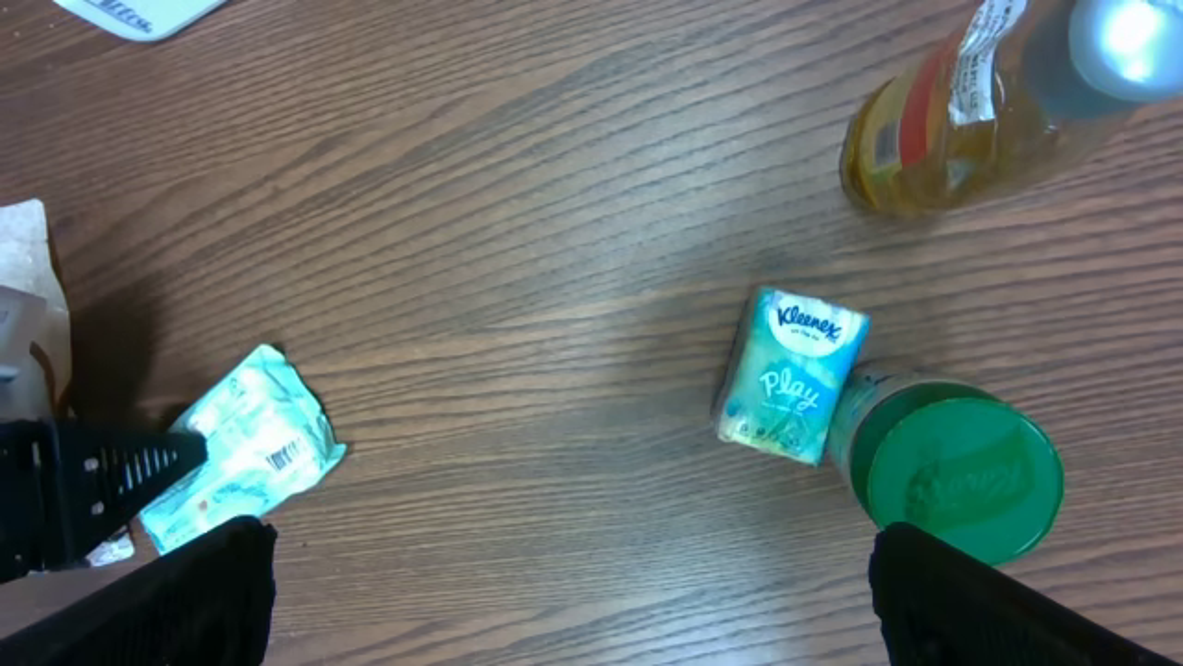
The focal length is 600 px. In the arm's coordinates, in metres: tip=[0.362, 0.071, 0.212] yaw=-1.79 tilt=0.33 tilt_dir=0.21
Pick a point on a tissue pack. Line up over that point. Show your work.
Tissue pack: at (799, 339)
Where the gripper would land: (648, 345)
Gap right in the picture ~ 0.069 m
Gap up in the picture ~ 0.009 m
Picture right, in the arm's axes = (cos(yaw), sin(yaw)) = (cos(-1.79), sin(-1.79)) = (-0.217, -0.976)
Picture up, in the arm's axes = (-sin(yaw), cos(yaw)) = (0.976, -0.217)
Move = gap right * picture right + gap up * picture up = 0.069 * (-0.217, -0.976) + 0.009 * (0.976, -0.217) = (-0.006, -0.069) m
New position = tip + move = (0.362, 0.071) + (-0.006, -0.069) = (0.356, 0.002) m
Distance to move = sqrt((-0.006)**2 + (-0.069)**2) = 0.069 m
Lined up before the move (within 0.02 m)? 0.069 >= 0.02, so no
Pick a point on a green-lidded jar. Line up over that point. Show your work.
Green-lidded jar: at (947, 461)
Where the gripper would land: (648, 345)
Gap right in the picture ~ 0.112 m
Gap up in the picture ~ -0.026 m
Picture right, in the arm's axes = (cos(yaw), sin(yaw)) = (cos(-1.79), sin(-1.79)) = (-0.217, -0.976)
Picture up, in the arm's axes = (-sin(yaw), cos(yaw)) = (0.976, -0.217)
Move = gap right * picture right + gap up * picture up = 0.112 * (-0.217, -0.976) + (-0.026) * (0.976, -0.217) = (-0.050, -0.104) m
New position = tip + move = (0.362, 0.071) + (-0.050, -0.104) = (0.312, -0.033) m
Distance to move = sqrt((-0.050)**2 + (-0.104)**2) = 0.115 m
Lined up before the move (within 0.02 m)? 0.115 >= 0.02, so no
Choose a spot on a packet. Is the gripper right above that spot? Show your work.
Packet: at (261, 419)
Where the gripper would land: (648, 345)
Gap right in the picture ~ -0.214 m
Gap up in the picture ~ -0.047 m
Picture right, in the arm's axes = (cos(yaw), sin(yaw)) = (cos(-1.79), sin(-1.79)) = (-0.217, -0.976)
Picture up, in the arm's axes = (-sin(yaw), cos(yaw)) = (0.976, -0.217)
Move = gap right * picture right + gap up * picture up = -0.214 * (-0.217, -0.976) + (-0.047) * (0.976, -0.217) = (0.001, 0.219) m
New position = tip + move = (0.362, 0.071) + (0.001, 0.219) = (0.363, 0.290) m
Distance to move = sqrt(0.001**2 + 0.219**2) = 0.219 m
Lined up (within 0.02 m)? 0.219 >= 0.02, so no
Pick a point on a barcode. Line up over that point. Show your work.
Barcode: at (890, 132)
Where the gripper would land: (648, 345)
Gap right in the picture ~ 0.091 m
Gap up in the picture ~ 0.092 m
Picture right, in the arm's axes = (cos(yaw), sin(yaw)) = (cos(-1.79), sin(-1.79)) = (-0.217, -0.976)
Picture up, in the arm's axes = (-sin(yaw), cos(yaw)) = (0.976, -0.217)
Move = gap right * picture right + gap up * picture up = 0.091 * (-0.217, -0.976) + 0.092 * (0.976, -0.217) = (0.070, -0.109) m
New position = tip + move = (0.362, 0.071) + (0.070, -0.109) = (0.432, -0.038) m
Distance to move = sqrt(0.070**2 + (-0.109)**2) = 0.130 m
Lined up before the move (within 0.02 m)? 0.130 >= 0.02, so no
